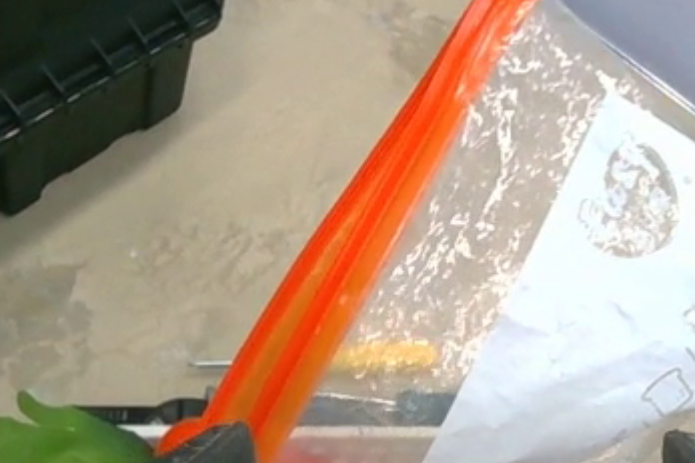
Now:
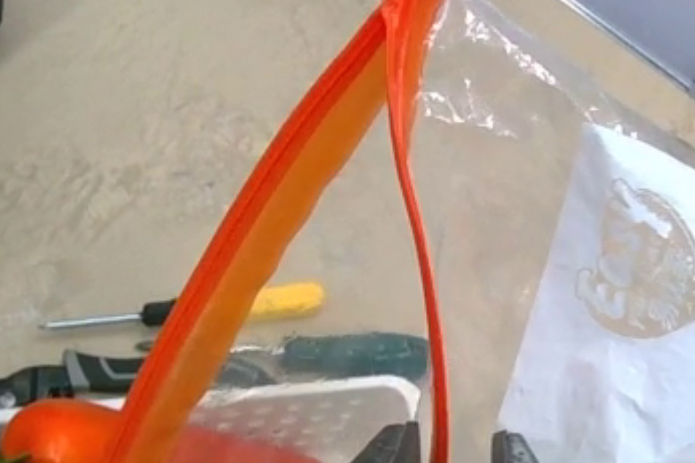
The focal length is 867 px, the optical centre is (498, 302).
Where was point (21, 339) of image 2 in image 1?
[172, 374]
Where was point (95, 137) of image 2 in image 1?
[248, 205]
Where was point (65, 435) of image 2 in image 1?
hidden
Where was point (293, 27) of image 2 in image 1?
hidden
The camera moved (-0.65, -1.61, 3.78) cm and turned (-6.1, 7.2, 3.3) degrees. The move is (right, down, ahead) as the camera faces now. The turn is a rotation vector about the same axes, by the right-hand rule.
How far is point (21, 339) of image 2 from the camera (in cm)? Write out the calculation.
Same point in image 1: (172, 374)
Lens distortion: small
Without the rotation = (172, 374) rotated by (6.1, -7.2, -3.3) degrees = (45, 306)
Disparity in y = 306 - 339 = -33 px
Pixels from centre = 306 - 302 = 4 px
Depth = (focal length * move down - pixels from centre * move ahead) / disparity = (867 * (-1.61) - 4 * 3.78) / (-33) = (-1395.87 - 15.12) / (-33) = -1410.99 / (-33) = 42.8 cm
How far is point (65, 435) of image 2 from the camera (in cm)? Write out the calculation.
Same point in image 1: hidden, so can't triangulate
Depth by eye ≈ 29.8 cm
